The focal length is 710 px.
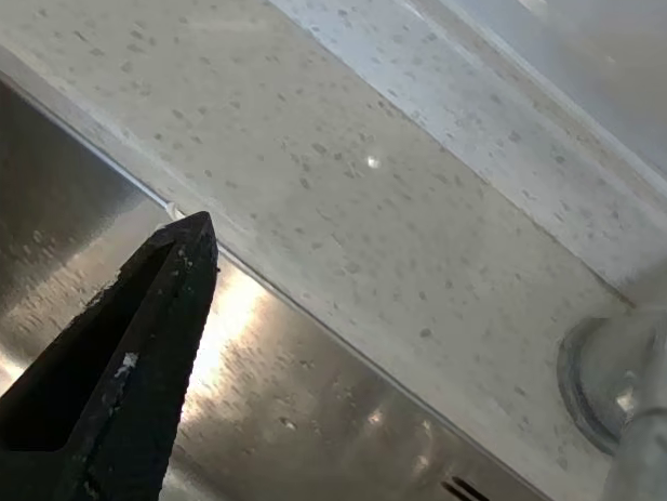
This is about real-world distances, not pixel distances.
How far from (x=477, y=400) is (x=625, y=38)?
13.3 cm

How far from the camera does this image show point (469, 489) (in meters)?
0.266

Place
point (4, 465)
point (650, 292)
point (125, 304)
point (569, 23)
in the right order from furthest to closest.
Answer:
point (650, 292) > point (569, 23) > point (125, 304) > point (4, 465)

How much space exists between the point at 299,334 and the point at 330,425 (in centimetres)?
5.5

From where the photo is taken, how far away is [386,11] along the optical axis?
260 mm

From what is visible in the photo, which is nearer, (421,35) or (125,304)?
(125,304)

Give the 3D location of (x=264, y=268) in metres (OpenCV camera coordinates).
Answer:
(-0.021, 0.006, 0.239)

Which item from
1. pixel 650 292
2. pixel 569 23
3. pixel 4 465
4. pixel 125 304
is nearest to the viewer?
pixel 4 465

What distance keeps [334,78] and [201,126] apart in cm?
5.9

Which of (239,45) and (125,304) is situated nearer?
(125,304)

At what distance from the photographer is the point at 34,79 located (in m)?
0.237

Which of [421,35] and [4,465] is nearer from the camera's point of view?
[4,465]

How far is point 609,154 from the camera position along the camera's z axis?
0.252 meters

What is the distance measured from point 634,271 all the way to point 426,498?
0.418 feet

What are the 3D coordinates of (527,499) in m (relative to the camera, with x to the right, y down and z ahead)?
(0.072, 0.092, 0.251)

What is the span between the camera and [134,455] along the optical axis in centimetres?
8.9

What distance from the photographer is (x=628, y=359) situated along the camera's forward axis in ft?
0.760

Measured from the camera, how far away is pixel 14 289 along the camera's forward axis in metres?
0.359

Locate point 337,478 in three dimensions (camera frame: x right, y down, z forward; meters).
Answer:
(0.003, 0.103, 0.319)

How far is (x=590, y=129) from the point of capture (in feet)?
0.822

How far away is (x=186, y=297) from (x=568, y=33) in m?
0.178

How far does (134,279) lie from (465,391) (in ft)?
0.533

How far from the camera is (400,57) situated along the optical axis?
269 mm
